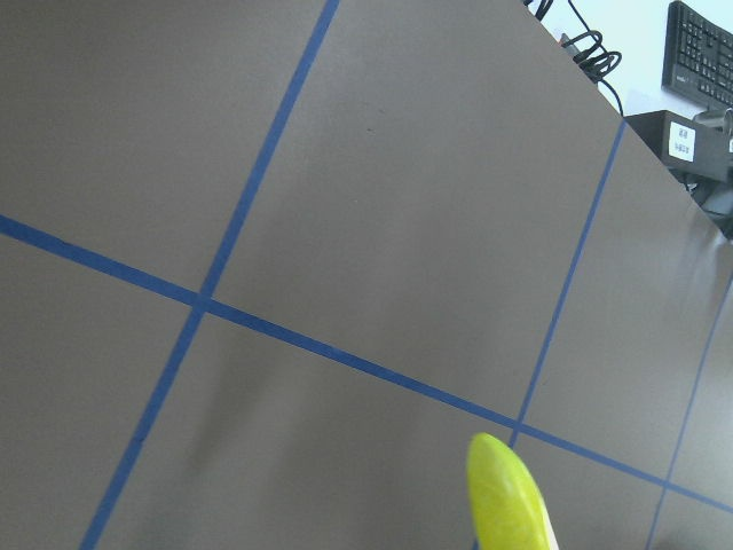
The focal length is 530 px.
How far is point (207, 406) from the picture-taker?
393mm

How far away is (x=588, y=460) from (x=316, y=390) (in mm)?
434

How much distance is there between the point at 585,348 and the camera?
661mm

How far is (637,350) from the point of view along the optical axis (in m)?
0.73

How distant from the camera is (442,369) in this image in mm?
526

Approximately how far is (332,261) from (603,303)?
40.3 cm

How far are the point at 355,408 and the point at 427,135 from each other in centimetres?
25.5

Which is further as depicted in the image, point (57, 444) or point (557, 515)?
point (557, 515)

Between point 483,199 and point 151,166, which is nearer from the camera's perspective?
point 151,166

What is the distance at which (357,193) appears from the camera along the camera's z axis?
1.476 feet

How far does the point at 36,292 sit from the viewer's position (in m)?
0.33

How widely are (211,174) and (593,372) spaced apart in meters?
0.54

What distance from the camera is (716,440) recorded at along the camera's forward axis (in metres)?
0.91

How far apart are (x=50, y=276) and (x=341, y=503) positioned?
0.989ft

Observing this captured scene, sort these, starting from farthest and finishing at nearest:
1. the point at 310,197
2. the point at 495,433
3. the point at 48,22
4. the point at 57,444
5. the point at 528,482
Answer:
the point at 495,433
the point at 310,197
the point at 57,444
the point at 48,22
the point at 528,482

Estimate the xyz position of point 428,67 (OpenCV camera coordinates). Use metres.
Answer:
(0.056, -0.190, 0.480)

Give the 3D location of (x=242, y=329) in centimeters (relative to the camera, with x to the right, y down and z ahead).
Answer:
(-9.4, 4.0, 40.3)

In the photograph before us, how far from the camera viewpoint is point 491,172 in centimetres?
53.8

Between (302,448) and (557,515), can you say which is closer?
(302,448)

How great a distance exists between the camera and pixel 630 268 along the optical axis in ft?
2.30

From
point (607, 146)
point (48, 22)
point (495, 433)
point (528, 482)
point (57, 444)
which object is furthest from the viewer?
point (607, 146)

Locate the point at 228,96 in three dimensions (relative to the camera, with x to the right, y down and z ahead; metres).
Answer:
(-0.099, -0.129, 0.380)
